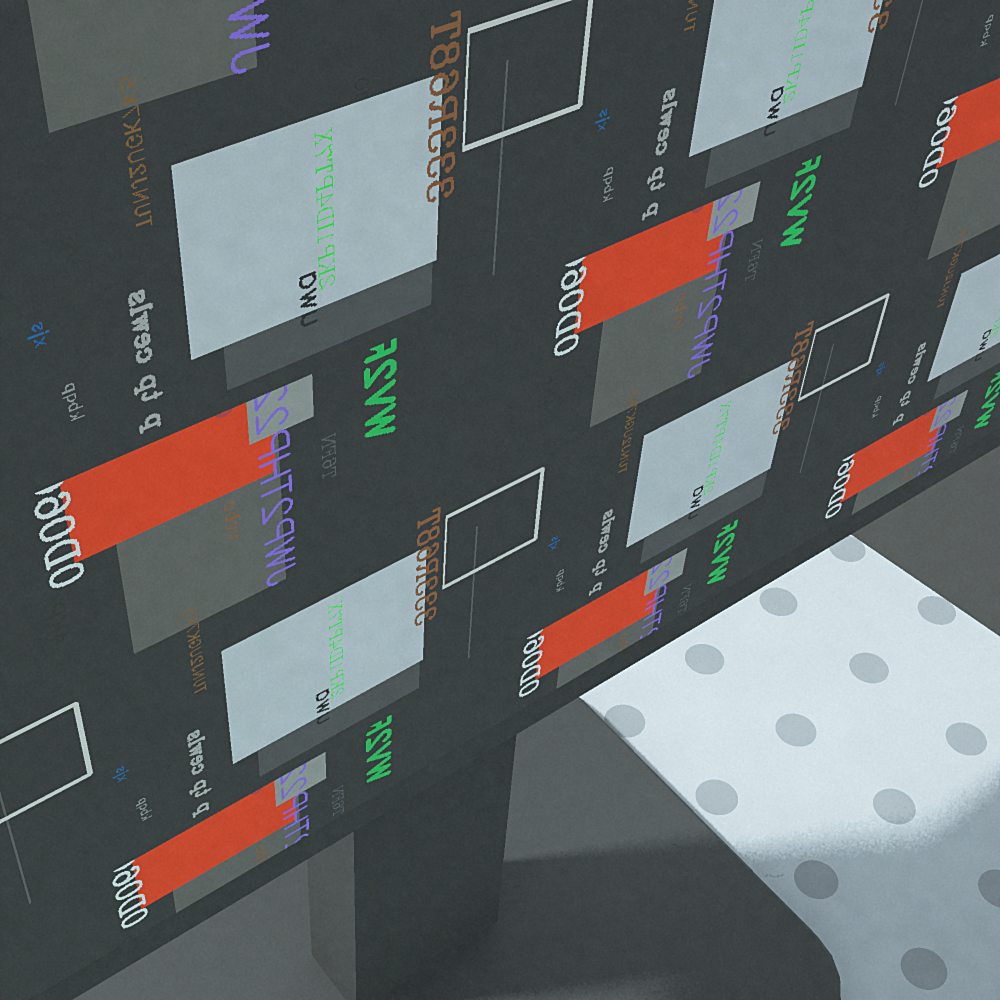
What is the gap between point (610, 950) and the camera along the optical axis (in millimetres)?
513

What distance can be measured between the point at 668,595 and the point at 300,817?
0.388 ft

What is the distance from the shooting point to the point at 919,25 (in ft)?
1.139

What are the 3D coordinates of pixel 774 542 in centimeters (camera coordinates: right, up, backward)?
(7.8, -1.2, -45.7)

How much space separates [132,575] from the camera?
0.960 feet

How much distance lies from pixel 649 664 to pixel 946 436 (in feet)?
0.552

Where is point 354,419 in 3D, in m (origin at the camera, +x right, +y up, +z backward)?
(-0.028, 0.015, -0.306)

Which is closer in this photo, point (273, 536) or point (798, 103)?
point (273, 536)

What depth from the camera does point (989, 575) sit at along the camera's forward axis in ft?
5.173

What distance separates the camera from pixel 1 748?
29.8 centimetres

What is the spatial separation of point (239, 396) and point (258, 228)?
0.111 ft

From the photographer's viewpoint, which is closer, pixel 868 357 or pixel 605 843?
pixel 868 357

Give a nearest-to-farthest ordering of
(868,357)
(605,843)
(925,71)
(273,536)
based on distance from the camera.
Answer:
(273,536), (925,71), (868,357), (605,843)

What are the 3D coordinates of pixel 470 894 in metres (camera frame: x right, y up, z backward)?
(-0.009, -0.122, -0.493)

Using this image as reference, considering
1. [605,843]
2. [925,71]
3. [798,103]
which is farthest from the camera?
[605,843]

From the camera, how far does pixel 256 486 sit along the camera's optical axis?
11.80 inches

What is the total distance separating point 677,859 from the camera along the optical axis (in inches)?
21.23

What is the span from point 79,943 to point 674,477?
177 mm

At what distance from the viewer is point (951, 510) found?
64.56 inches

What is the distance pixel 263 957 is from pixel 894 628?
0.280 m

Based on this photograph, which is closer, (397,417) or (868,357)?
(397,417)

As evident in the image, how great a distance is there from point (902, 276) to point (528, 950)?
24.5cm

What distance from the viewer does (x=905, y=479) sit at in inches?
19.24
